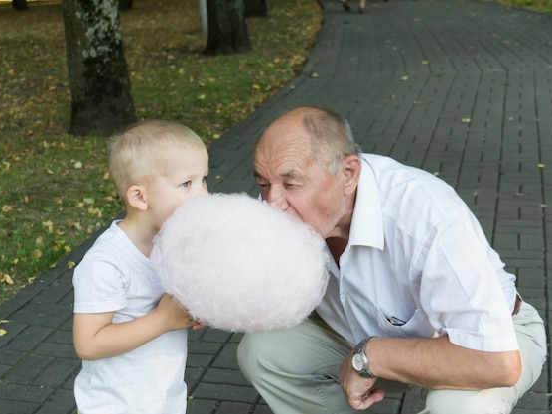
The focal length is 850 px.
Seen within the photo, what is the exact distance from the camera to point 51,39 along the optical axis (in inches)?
715

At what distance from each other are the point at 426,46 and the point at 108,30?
7554 mm

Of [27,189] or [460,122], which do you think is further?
[460,122]

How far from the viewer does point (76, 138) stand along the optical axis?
359 inches

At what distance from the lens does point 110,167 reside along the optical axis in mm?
2714

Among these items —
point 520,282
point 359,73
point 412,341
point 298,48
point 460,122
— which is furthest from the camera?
point 298,48

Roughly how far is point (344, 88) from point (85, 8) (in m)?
4.16

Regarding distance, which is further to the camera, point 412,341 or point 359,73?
point 359,73

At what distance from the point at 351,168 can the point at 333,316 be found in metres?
0.71

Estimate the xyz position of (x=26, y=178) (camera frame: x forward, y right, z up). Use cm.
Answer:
(763, -225, 26)

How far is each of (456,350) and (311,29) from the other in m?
15.9

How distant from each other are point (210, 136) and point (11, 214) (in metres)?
3.16

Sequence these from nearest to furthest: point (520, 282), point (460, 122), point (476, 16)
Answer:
point (520, 282) < point (460, 122) < point (476, 16)

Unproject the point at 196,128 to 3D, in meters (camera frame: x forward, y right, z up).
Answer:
(9.61, -0.90, 0.89)

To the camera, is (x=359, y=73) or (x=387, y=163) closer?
(x=387, y=163)

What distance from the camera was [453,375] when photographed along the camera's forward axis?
106 inches

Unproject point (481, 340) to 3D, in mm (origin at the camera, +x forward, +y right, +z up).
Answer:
(2605, 624, -405)

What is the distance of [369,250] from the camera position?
2.87 meters

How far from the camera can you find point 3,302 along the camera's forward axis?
5188 millimetres

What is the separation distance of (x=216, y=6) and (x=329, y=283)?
1192cm

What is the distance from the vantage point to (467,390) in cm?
275

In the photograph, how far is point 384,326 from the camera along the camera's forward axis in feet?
9.69

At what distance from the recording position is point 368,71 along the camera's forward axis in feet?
42.4
